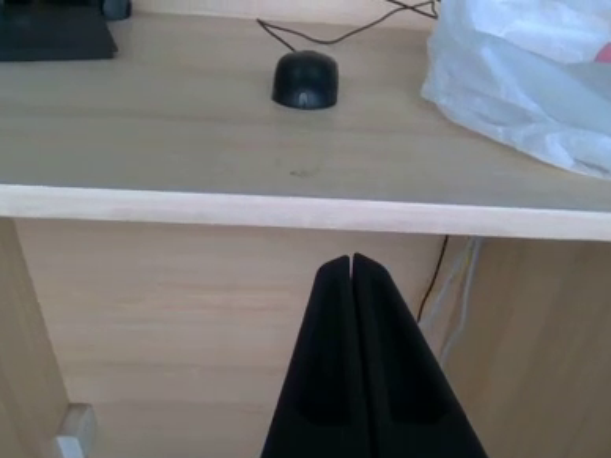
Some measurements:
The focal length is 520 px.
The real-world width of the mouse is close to 48 millimeters.
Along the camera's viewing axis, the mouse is 380 millimeters out.
